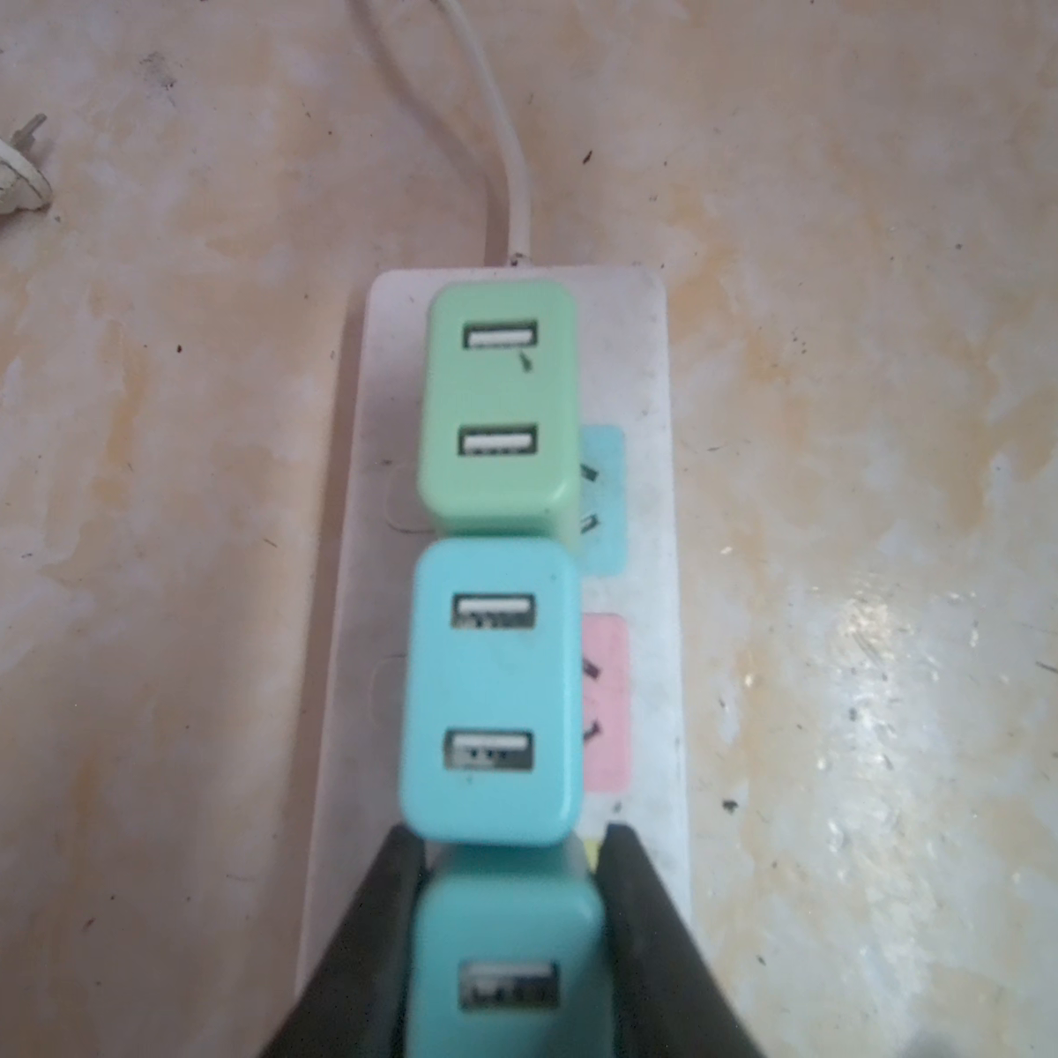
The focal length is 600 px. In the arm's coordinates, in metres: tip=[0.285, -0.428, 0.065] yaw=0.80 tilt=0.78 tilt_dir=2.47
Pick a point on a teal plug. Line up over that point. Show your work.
Teal plug: at (508, 927)
Going straight down, the gripper lands at: (508, 859)
Offset right in the image ~ 0.003 m
Offset up in the image ~ -0.003 m
Image right, in the arm's axes = (cos(yaw), sin(yaw)) = (cos(0.80), sin(0.80)) = (0.697, 0.717)
Image up, in the arm's axes = (-sin(yaw), cos(yaw)) = (-0.717, 0.697)
Move = offset right * image right + offset up * image up = 0.003 * (0.697, 0.717) + (-0.003) * (-0.717, 0.697) = (0.004, 0.000) m
New position = tip + move = (0.285, -0.428) + (0.004, 0.000) = (0.289, -0.428) m
Distance to move = sqrt(0.004**2 + 0.000**2) = 0.004 m
Already lined up (within 0.02 m)? 0.004 < 0.02, so yes
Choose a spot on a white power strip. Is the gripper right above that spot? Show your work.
White power strip: at (637, 777)
Going straight down, the gripper lands at: (508, 859)
Offset right in the image ~ 0.024 m
Offset up in the image ~ 0.010 m
Image right, in the arm's axes = (cos(yaw), sin(yaw)) = (cos(0.80), sin(0.80)) = (0.697, 0.717)
Image up, in the arm's axes = (-sin(yaw), cos(yaw)) = (-0.717, 0.697)
Move = offset right * image right + offset up * image up = 0.024 * (0.697, 0.717) + 0.010 * (-0.717, 0.697) = (0.010, 0.024) m
New position = tip + move = (0.285, -0.428) + (0.010, 0.024) = (0.295, -0.404) m
Distance to move = sqrt(0.010**2 + 0.024**2) = 0.026 m
Lined up (within 0.02 m)? 0.026 >= 0.02, so no
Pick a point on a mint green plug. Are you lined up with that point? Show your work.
Mint green plug: at (502, 383)
Going straight down, the gripper lands at: (508, 859)
Offset right in the image ~ 0.002 m
Offset up in the image ~ 0.068 m
Image right, in the arm's axes = (cos(yaw), sin(yaw)) = (cos(0.80), sin(0.80)) = (0.697, 0.717)
Image up, in the arm's axes = (-sin(yaw), cos(yaw)) = (-0.717, 0.697)
Move = offset right * image right + offset up * image up = 0.002 * (0.697, 0.717) + 0.068 * (-0.717, 0.697) = (-0.047, 0.049) m
New position = tip + move = (0.285, -0.428) + (-0.047, 0.049) = (0.238, -0.379) m
Distance to move = sqrt((-0.047)**2 + 0.049**2) = 0.068 m
Lined up (within 0.02 m)? 0.068 >= 0.02, so no
